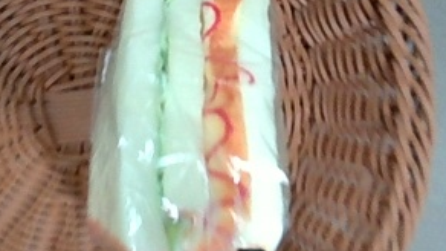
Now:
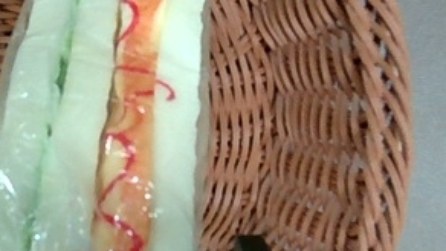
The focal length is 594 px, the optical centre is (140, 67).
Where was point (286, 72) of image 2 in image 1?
[324, 66]
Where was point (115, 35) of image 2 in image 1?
[201, 32]
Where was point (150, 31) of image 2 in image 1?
[229, 28]
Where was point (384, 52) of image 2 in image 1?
[411, 48]
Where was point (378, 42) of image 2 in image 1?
[406, 39]
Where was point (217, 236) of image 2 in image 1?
hidden
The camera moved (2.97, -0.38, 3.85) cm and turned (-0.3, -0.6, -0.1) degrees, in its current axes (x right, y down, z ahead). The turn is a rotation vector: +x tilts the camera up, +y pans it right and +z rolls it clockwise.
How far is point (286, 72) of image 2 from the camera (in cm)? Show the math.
In image 1: (324, 66)
Lens distortion: small
Corrected for the turn = (324, 66) rotated by (0.3, 0.6, 0.1) degrees = (331, 63)
Disparity in x = 331 - 286 = 45 px
Pixels from centre = 331 - 140 = 191 px
Depth = (focal length * move right - pixels from centre * move ahead) / disparity = (594 * 2.97 - 191 * 3.85) / 45 = (1764.18 - 735.35) / 45 = 1028.83 / 45 = 22.9 cm
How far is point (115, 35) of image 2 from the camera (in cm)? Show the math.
In image 1: (201, 32)
Lens distortion: small
Corrected for the turn = (201, 32) rotated by (0.3, 0.6, 0.1) degrees = (207, 29)
Disparity in x = 207 - 115 = 92 px
Pixels from centre = 207 - 140 = 67 px
Depth = (focal length * move right - pixels from centre * move ahead) / disparity = (594 * 2.97 - 67 * 3.85) / 92 = (1764.18 - 257.95) / 92 = 1506.23 / 92 = 16.4 cm
